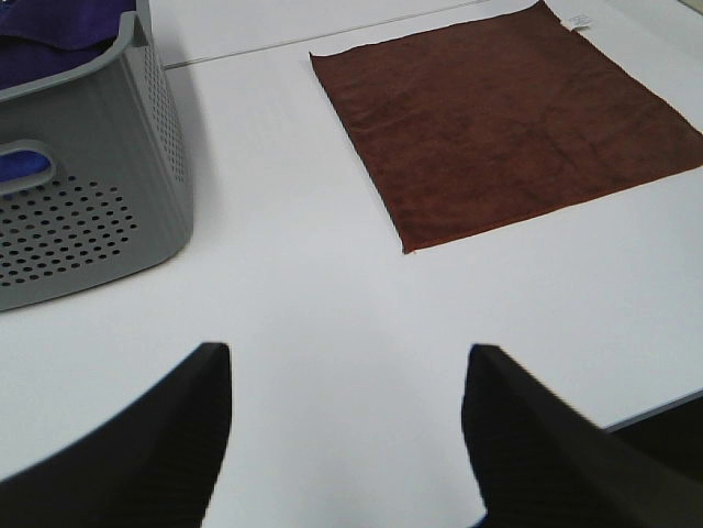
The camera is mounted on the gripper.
### How far into the scene is the surface at (480, 342), counting from the camera?
A: 40.4cm
B: 25.4cm
A

### How far into the scene is the surface at (508, 131), counting from the camera?
A: 27.1cm
B: 117.1cm
C: 13.0cm
D: 56.3cm
D

### How far into the scene is the surface at (48, 152), counting from the camera?
A: 34.8cm
B: 62.1cm
A

### How far into the scene is the surface at (403, 386), counting from the camera?
A: 54.1cm
B: 38.4cm
C: 76.4cm
B

### How far into the scene is the surface at (489, 42), counting from the camera?
A: 136.3cm
B: 67.9cm
B

### How far into the scene is the surface at (416, 509), counting from the camera?
A: 16.4cm
B: 33.1cm
B

